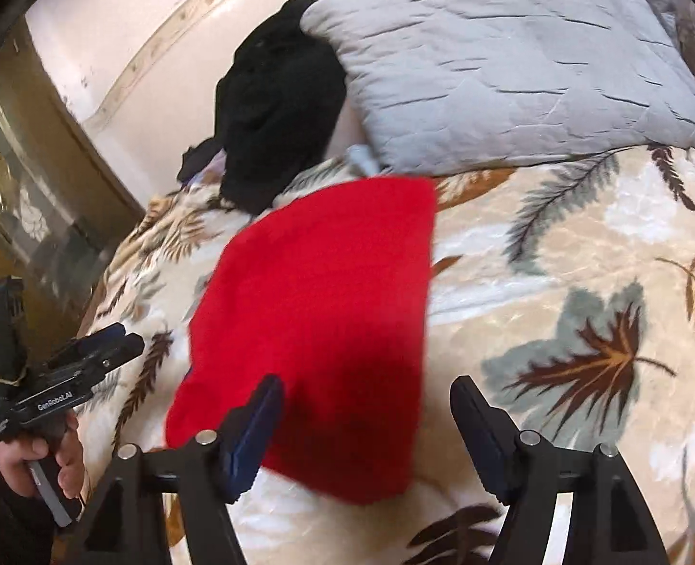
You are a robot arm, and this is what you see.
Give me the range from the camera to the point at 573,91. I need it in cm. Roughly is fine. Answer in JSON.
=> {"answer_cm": 20}
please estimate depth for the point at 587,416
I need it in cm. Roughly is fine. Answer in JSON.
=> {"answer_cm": 12}
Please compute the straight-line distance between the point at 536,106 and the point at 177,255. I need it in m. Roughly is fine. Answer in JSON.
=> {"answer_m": 0.58}
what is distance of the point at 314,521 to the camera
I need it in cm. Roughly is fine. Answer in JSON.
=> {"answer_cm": 15}
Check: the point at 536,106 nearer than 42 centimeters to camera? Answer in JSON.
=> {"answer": true}
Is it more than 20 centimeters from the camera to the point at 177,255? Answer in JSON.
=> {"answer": true}
